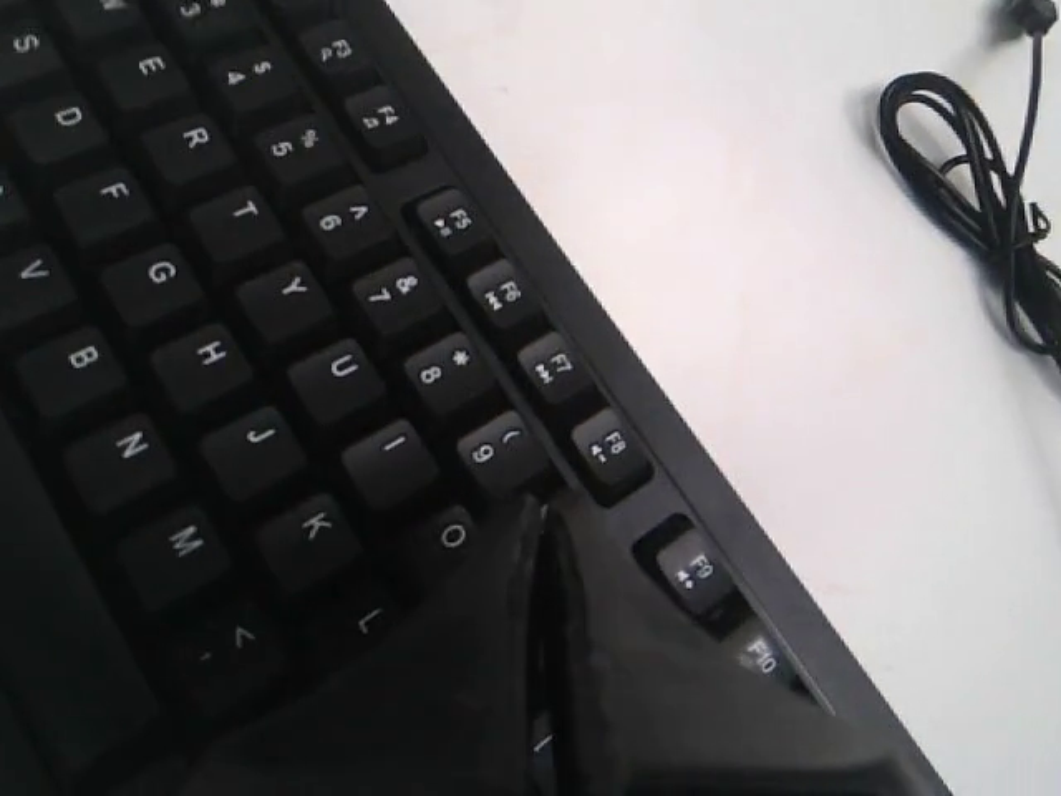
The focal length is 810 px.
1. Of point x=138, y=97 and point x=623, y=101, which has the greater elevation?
point x=138, y=97
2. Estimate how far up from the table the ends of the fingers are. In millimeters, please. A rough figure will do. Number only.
54
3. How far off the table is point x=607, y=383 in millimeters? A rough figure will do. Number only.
24
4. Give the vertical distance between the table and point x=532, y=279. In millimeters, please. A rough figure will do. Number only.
24
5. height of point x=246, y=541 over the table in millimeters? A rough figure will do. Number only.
23
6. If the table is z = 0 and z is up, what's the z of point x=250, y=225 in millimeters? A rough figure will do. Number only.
25
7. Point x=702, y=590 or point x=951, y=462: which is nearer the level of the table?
point x=951, y=462
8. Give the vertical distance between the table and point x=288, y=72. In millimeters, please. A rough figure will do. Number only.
25
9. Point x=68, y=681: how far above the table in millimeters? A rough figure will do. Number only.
23
